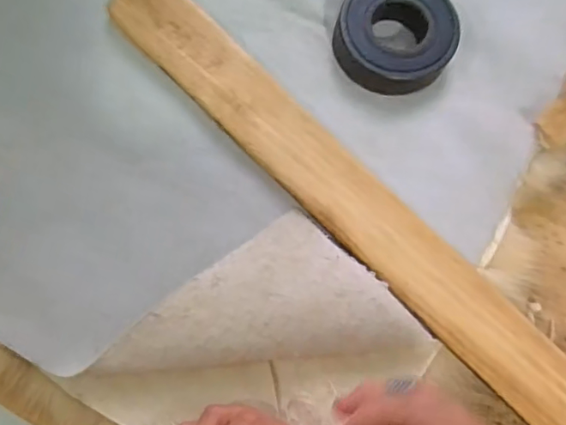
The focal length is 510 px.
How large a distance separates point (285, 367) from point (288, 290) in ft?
0.184

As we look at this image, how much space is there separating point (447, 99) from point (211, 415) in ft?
0.938

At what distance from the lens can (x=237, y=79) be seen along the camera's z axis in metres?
0.376

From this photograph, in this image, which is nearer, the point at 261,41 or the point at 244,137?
the point at 244,137

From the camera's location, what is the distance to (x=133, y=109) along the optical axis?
37.3 centimetres

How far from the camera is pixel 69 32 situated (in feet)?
1.275

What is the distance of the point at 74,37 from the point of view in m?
0.388

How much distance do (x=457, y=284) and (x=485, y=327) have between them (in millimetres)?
33

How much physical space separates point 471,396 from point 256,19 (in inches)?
12.43

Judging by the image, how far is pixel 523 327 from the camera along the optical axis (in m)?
0.348

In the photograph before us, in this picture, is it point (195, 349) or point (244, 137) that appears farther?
point (244, 137)

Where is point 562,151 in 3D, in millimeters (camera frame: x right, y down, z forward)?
(195, -41, 390)

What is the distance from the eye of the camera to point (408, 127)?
39.8 cm

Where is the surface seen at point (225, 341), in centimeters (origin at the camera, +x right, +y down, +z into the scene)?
(-3.7, 8.2, 31.3)

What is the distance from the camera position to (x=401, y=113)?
40.2 centimetres

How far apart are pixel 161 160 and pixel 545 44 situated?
0.302 m

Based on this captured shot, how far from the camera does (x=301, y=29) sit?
413 millimetres

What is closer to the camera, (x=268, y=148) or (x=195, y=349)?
(x=195, y=349)

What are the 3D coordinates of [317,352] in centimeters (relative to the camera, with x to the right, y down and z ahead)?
(2.2, 9.2, 32.7)

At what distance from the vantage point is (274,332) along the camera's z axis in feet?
1.050

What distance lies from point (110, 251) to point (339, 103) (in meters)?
0.202

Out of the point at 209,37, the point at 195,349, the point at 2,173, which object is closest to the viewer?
the point at 195,349

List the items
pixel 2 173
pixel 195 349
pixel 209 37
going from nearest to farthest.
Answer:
pixel 195 349, pixel 2 173, pixel 209 37
